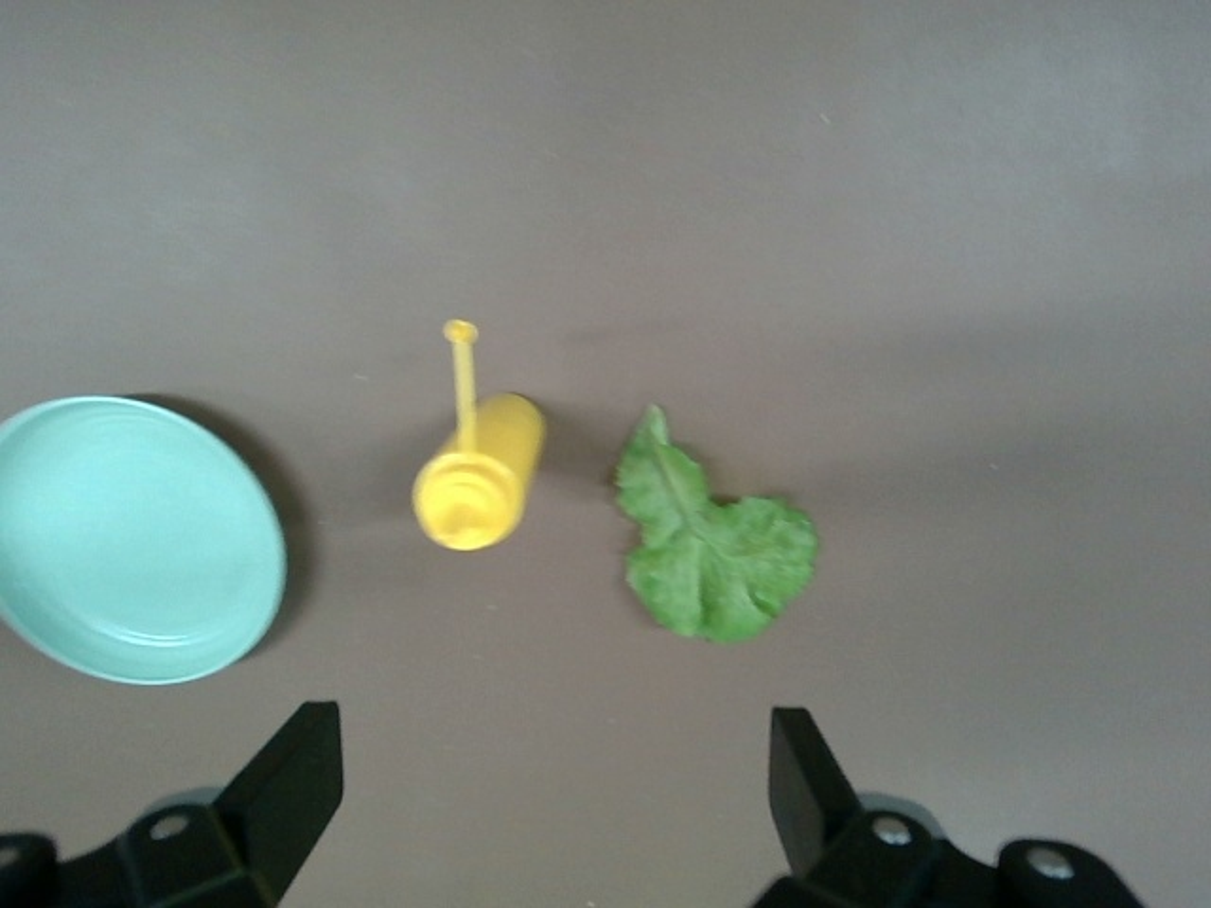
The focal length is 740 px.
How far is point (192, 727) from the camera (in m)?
0.53
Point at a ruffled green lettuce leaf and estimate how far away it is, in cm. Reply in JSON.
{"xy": [714, 551], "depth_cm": 47.8}
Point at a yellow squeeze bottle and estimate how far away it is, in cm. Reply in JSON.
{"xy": [481, 483], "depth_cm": 32.4}
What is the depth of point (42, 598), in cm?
48.5
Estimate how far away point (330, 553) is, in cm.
49.0
